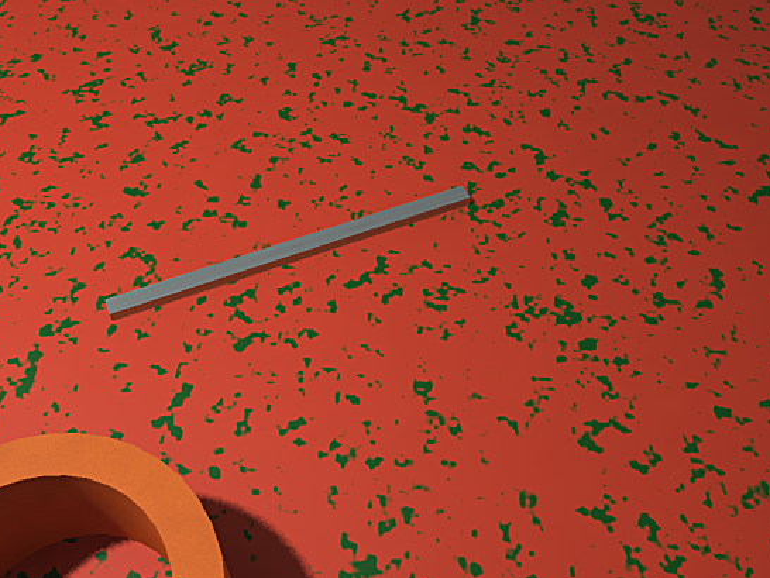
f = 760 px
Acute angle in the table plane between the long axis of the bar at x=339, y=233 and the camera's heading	60 degrees
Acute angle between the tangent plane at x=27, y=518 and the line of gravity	0 degrees
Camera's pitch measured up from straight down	38 degrees
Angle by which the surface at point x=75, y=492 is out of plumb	0 degrees
